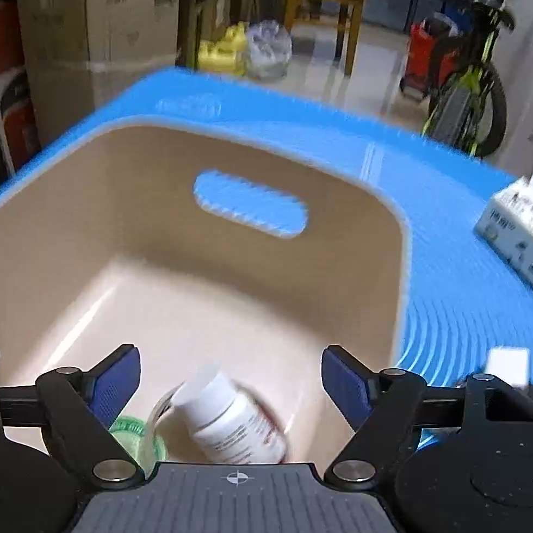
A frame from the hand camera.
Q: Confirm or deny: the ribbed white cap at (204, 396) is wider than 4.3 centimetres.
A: no
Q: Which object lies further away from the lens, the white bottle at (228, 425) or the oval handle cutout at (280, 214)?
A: Of the white bottle at (228, 425) and the oval handle cutout at (280, 214), the more distant from the viewpoint is the oval handle cutout.
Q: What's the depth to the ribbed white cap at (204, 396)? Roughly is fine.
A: The camera sees the ribbed white cap at (204, 396) at a depth of 20 centimetres.
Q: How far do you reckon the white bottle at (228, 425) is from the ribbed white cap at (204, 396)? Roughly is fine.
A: From the white bottle at (228, 425) to the ribbed white cap at (204, 396) it is 2 centimetres.
